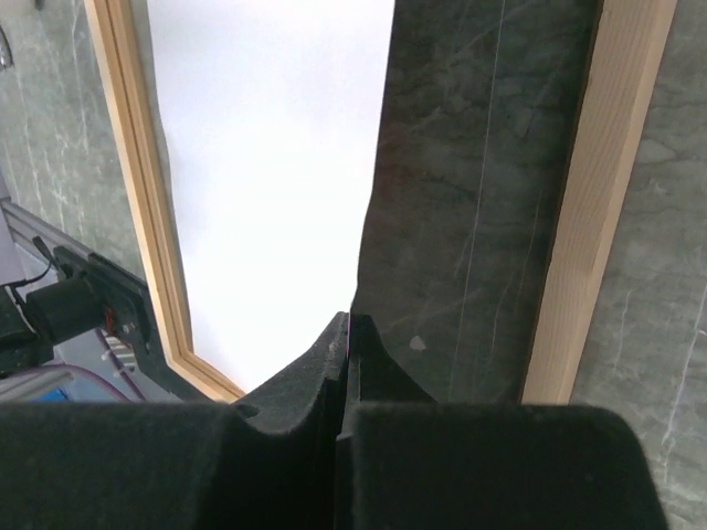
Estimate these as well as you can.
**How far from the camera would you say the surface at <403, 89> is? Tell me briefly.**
Somewhere near 204 millimetres.

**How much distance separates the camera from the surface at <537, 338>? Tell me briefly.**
I'd say 188 millimetres.

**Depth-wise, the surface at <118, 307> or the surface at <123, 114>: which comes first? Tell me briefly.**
Looks like the surface at <123, 114>.

